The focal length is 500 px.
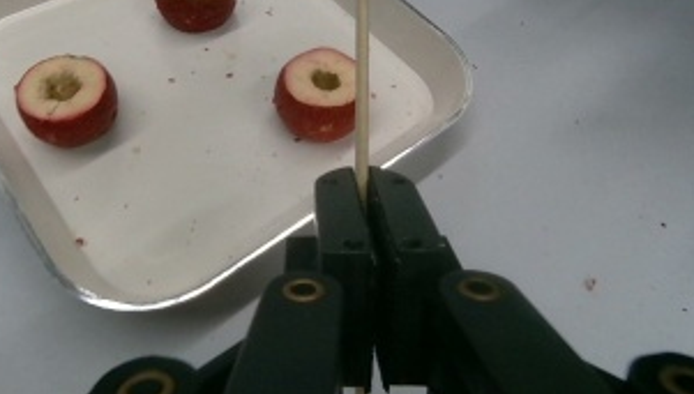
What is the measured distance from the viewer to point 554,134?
0.641 feet

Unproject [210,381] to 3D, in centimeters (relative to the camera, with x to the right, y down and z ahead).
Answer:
(-1.6, 2.2, 6.0)

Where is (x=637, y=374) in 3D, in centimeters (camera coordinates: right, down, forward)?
(3.2, 2.0, 5.9)

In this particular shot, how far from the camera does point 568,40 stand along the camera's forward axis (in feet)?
0.738

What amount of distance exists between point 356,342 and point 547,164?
0.135m

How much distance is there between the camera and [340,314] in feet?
0.212

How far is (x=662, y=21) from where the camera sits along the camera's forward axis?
24.2cm

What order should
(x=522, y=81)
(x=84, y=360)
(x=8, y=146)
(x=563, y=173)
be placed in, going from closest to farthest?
(x=84, y=360), (x=8, y=146), (x=563, y=173), (x=522, y=81)

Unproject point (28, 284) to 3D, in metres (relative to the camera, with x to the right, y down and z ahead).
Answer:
(-0.090, 0.025, 0.135)

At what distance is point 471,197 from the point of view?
17.5 centimetres

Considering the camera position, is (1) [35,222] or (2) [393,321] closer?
(2) [393,321]

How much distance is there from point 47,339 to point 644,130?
0.220 m

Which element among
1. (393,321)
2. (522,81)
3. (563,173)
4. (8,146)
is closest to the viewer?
(393,321)

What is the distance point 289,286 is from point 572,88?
0.593 feet

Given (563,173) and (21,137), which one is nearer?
(21,137)

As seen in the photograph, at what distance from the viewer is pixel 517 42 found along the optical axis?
220mm

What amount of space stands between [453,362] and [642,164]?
163 millimetres

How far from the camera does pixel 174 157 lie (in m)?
0.160

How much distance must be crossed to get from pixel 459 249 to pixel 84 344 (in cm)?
11.4

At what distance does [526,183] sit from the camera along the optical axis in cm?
18.1

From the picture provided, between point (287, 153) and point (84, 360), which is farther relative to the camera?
point (287, 153)

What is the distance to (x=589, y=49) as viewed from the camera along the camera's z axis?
8.82 inches
